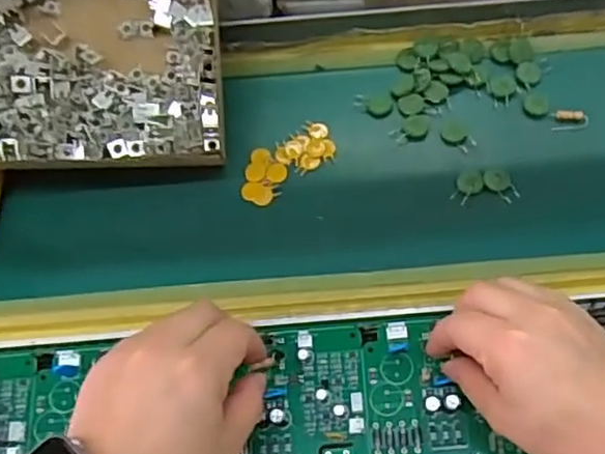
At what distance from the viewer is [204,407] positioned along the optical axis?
0.29 meters

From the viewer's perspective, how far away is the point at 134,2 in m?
0.43

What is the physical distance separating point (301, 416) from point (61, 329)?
0.509ft

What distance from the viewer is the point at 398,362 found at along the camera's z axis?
36.9 centimetres

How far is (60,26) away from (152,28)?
5.7cm

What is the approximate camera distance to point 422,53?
0.44 meters

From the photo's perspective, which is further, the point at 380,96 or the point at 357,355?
the point at 380,96

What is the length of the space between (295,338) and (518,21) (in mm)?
262

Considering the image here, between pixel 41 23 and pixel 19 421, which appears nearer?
pixel 19 421

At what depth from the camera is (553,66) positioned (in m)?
0.43

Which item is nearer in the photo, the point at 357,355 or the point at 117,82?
the point at 357,355

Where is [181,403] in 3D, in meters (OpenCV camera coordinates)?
(-0.052, 0.079, 0.283)

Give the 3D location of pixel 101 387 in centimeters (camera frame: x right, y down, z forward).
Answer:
(-9.1, 7.5, 29.8)

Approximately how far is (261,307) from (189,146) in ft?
0.35

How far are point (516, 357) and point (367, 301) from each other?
4.49 inches

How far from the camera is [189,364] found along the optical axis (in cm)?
28.8

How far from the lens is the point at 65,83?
1.386 feet

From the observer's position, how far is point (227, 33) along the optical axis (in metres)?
0.45

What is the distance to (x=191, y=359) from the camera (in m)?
0.29

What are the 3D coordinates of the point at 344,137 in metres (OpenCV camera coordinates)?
(0.030, -0.058, 0.428)

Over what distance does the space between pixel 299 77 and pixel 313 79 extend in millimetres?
10
